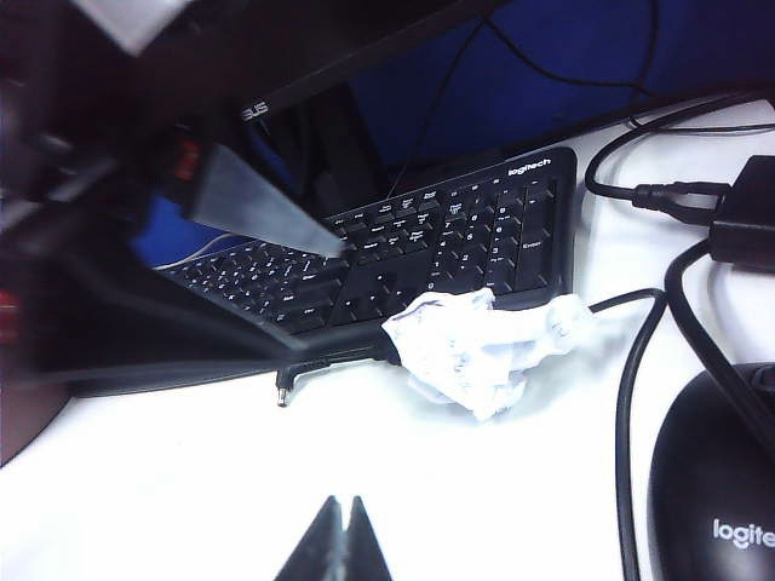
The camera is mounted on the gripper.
### I need to line up with the black mouse. How far sideways? Answer in a sentence.
I'd say 9.4 cm right.

### 7.6 cm forward along the gripper axis — would that still leave it short of the black mouse?
Nope.

